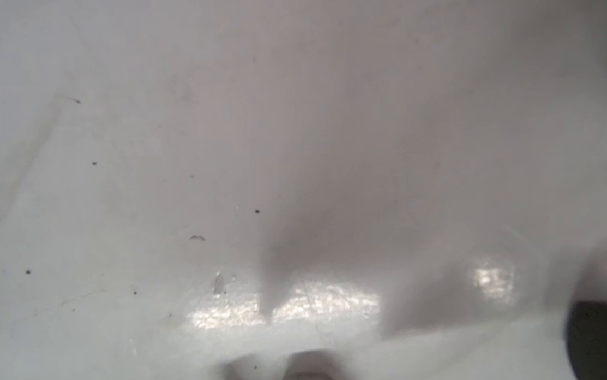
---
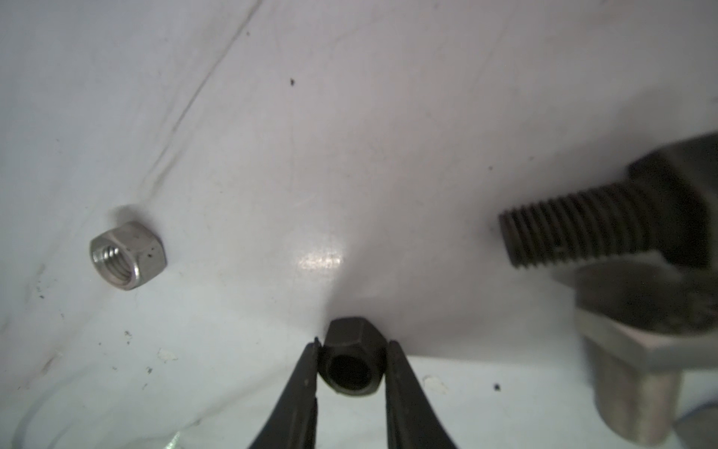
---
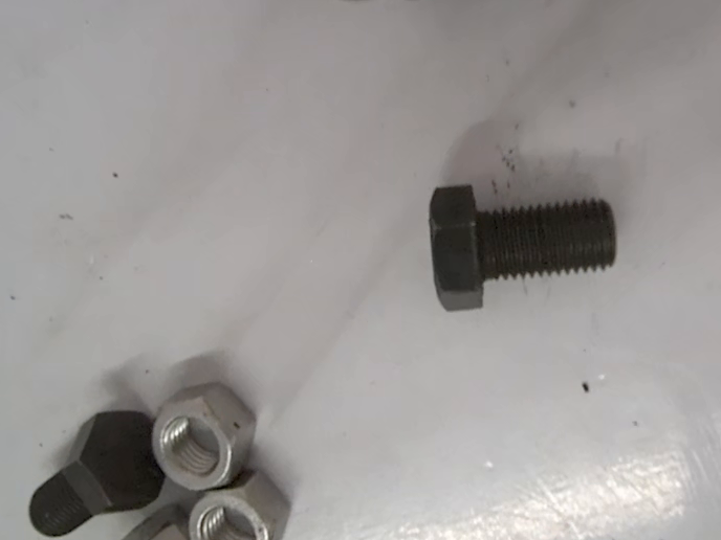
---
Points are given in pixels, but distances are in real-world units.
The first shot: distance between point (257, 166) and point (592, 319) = 9.3 centimetres.
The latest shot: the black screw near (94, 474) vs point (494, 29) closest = Point (494, 29).
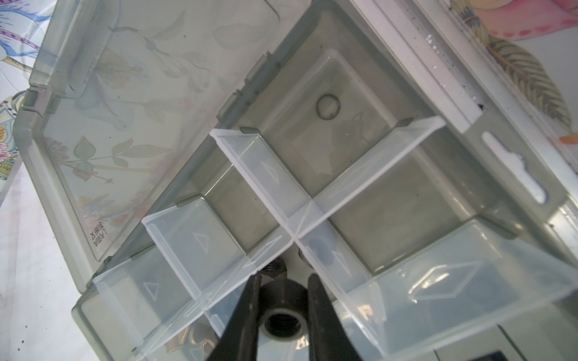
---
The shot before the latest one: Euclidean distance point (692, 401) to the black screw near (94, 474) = 15.0 centimetres.
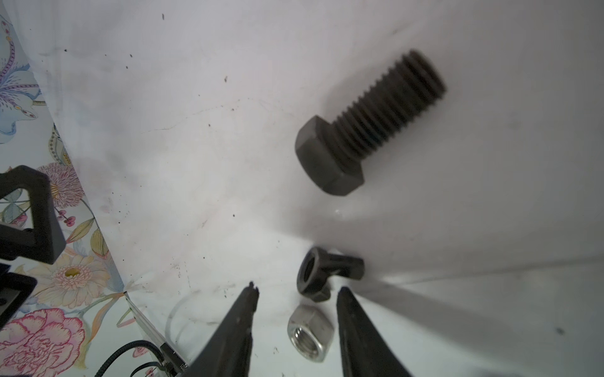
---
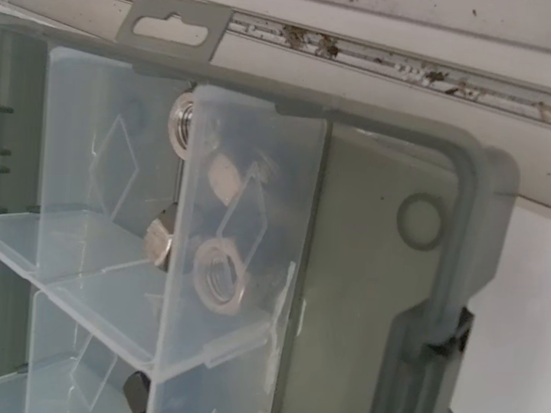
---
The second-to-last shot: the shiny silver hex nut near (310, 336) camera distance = 11.0 centimetres.
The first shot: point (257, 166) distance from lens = 9.8 centimetres.
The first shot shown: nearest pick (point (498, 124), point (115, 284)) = Point (498, 124).
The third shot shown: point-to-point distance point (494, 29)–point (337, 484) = 11.9 centimetres.
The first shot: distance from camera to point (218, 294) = 11.2 centimetres.
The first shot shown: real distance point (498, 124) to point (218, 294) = 8.9 centimetres.
